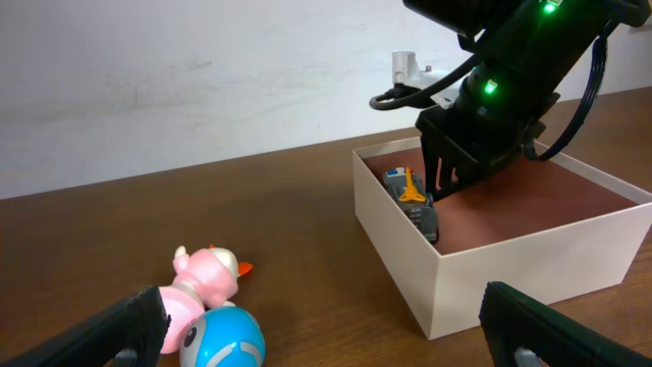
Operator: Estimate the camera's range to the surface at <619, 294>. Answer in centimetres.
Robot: 29.1 cm
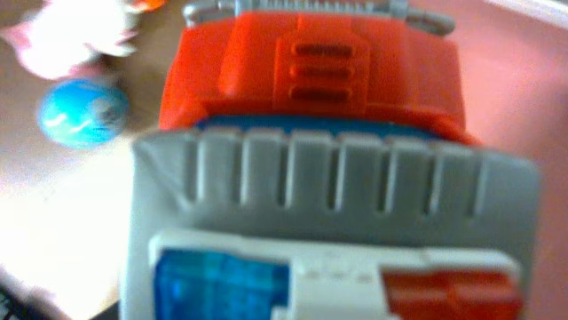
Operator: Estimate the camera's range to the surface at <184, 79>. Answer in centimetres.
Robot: 7.0 cm
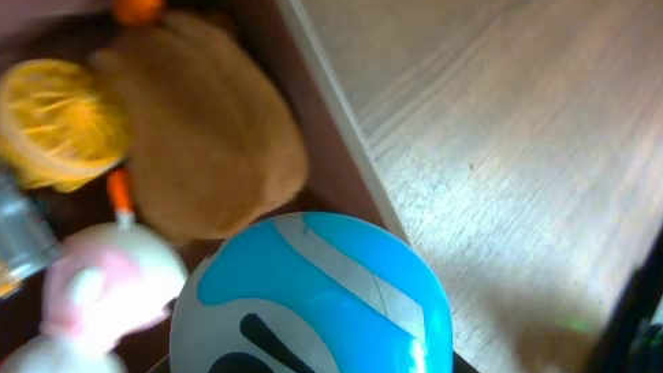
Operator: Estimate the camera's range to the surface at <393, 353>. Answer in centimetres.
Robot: 6.7 cm
